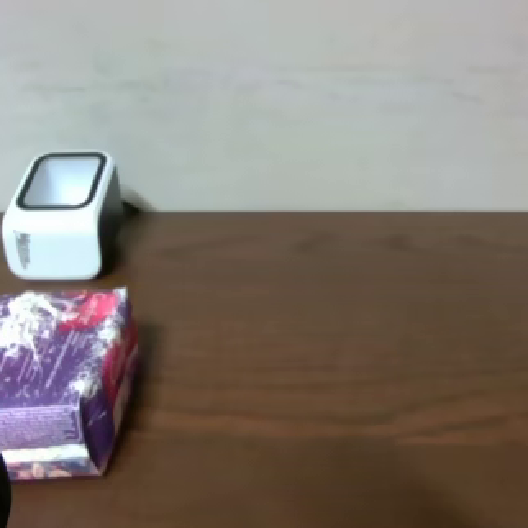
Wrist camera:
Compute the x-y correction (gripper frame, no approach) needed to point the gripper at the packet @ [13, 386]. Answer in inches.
left 5.2 in, then down 3.5 in
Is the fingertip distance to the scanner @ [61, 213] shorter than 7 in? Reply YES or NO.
NO
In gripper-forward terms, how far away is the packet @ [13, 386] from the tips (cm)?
15.9 cm
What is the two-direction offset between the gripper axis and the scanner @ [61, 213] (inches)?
left 7.0 in, then down 2.3 in
